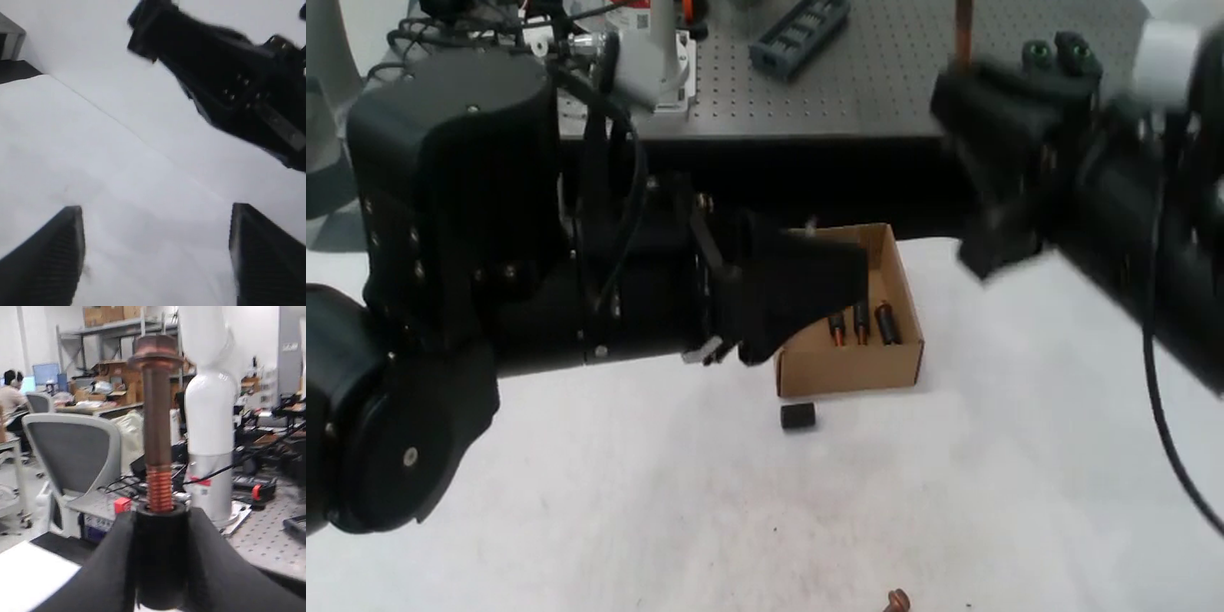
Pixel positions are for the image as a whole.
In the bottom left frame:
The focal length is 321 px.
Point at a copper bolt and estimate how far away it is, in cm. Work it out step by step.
Pixel: (157, 415)
Endpoints: (155, 335), (155, 511)
Size in the image = 511 - 335 = 176 px
True size ≈ 5.6 cm
Depth = focal length × true size / size in the image = 321 × 5.6 / 176 = 10.2 cm
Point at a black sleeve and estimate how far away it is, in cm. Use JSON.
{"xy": [160, 585], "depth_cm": 10.2}
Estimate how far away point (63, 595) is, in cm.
7.5
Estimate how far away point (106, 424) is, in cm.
87.5
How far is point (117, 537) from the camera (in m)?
0.102
